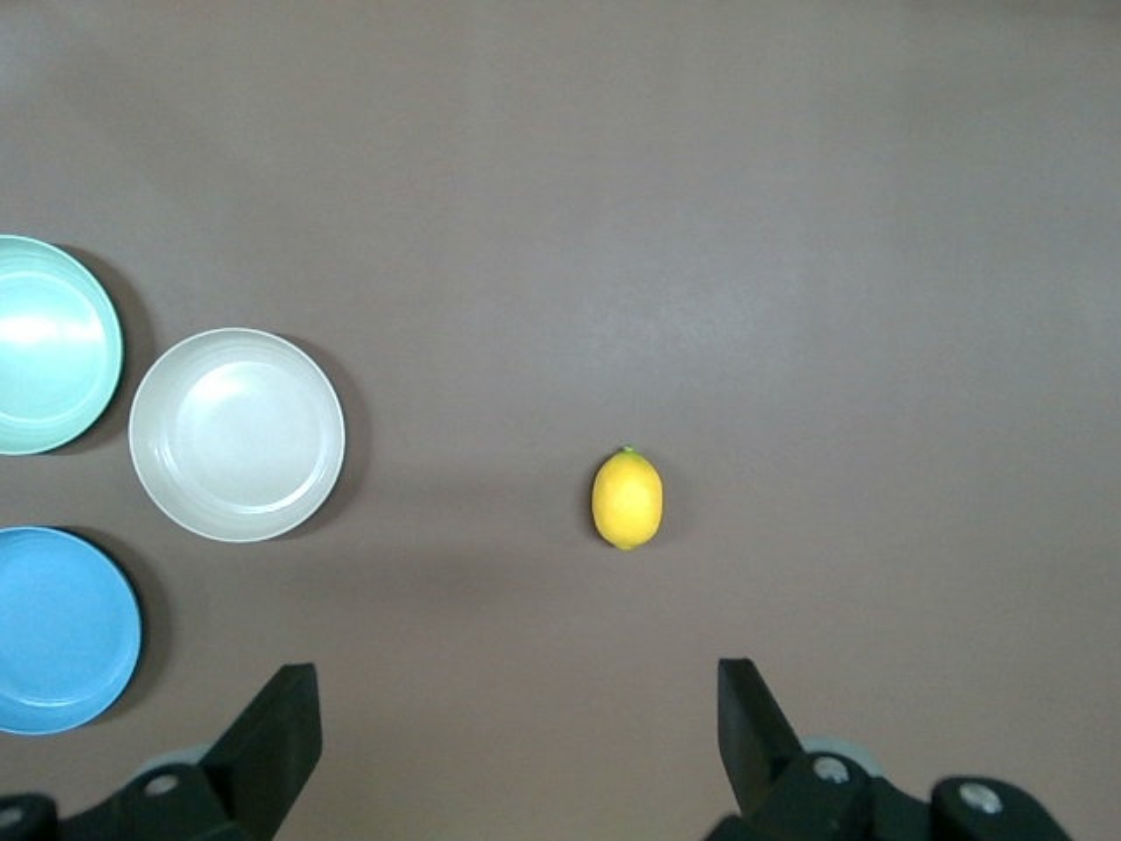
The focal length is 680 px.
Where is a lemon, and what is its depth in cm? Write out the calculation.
Pixel: (627, 482)
Endpoints: (627, 447), (627, 549)
Size in pixels = 549 − 447 = 102 px
Actual size ≈ 9.1 cm
Depth = focal length × actual size ÷ size in pixels = 680 × 9.1 ÷ 102 = 60.7 cm
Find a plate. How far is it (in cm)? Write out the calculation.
Pixel: (235, 424)
Endpoints: (130, 435), (344, 435)
Size in pixels = 344 − 130 = 214 px
Actual size ≈ 19.3 cm
Depth = focal length × actual size ÷ size in pixels = 680 × 19.3 ÷ 214 = 61.3 cm
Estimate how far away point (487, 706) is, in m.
0.661
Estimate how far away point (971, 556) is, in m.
0.658
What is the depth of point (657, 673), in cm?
66.1
